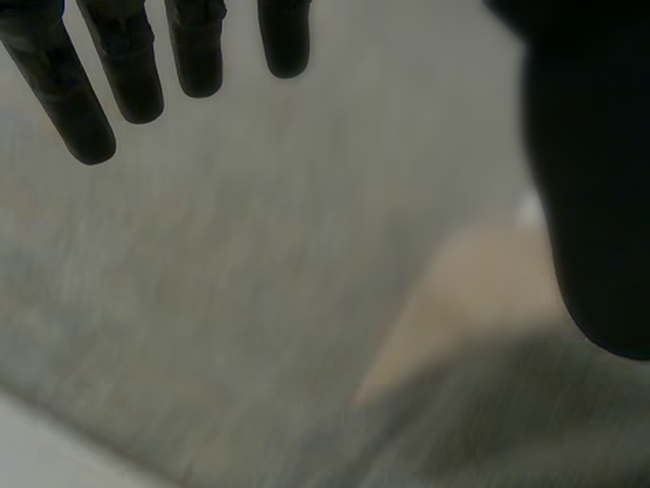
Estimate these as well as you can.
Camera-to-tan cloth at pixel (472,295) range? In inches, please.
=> 15 in
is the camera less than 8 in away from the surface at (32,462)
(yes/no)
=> no
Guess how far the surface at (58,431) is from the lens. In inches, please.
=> 20 in
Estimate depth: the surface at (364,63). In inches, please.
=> 22 in
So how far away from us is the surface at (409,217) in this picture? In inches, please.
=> 22 in
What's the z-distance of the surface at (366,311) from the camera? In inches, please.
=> 22 in
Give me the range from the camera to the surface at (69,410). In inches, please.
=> 21 in
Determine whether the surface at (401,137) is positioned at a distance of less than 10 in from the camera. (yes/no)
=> no
